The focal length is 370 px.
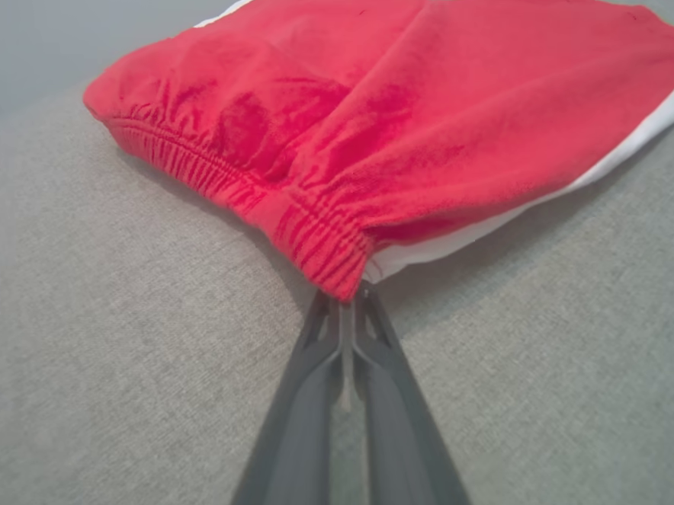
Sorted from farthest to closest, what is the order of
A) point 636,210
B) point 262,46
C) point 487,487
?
point 262,46 → point 636,210 → point 487,487

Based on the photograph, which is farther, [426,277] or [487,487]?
[426,277]

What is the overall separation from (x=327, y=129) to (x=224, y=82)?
0.199ft

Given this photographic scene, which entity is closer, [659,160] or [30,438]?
[30,438]

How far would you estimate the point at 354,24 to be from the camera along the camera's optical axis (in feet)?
0.758

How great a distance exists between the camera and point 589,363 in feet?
0.380

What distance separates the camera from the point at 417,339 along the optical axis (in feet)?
0.409

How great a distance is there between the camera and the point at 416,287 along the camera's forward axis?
13.7cm

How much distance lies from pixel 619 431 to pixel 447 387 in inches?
2.04

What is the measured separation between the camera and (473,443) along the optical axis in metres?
0.105

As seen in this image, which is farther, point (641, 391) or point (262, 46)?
point (262, 46)

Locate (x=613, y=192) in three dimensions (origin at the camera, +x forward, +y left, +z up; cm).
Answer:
(15.8, -12.1, 2.7)

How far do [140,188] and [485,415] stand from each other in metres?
0.177

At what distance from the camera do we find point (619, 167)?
168 mm

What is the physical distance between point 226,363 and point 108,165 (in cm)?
14.0

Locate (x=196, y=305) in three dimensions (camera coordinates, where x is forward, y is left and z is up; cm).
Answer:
(13.8, 5.1, -1.9)

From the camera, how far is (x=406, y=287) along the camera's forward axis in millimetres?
138

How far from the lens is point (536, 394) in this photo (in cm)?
11.2

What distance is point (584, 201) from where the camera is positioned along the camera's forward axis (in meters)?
0.156

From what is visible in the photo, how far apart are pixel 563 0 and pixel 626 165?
0.556ft

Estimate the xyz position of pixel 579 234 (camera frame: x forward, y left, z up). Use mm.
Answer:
(145, -97, 7)

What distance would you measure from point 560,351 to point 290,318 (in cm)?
9.2

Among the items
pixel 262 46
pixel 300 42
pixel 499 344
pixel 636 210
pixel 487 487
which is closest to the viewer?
pixel 487 487
